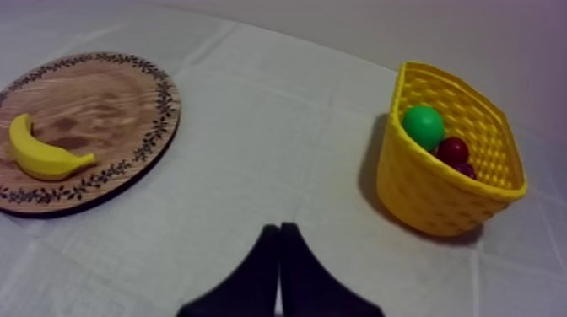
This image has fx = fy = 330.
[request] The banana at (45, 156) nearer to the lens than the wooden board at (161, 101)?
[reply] Yep.
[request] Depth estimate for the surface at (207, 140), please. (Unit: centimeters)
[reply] 36.8 centimeters.
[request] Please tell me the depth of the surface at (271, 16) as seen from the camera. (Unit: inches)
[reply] 23.3 inches.
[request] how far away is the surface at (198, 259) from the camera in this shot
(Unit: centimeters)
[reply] 26.8 centimeters.
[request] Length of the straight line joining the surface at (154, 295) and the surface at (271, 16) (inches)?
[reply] 21.0 inches.
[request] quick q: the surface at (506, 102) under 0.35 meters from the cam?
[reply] Nope.
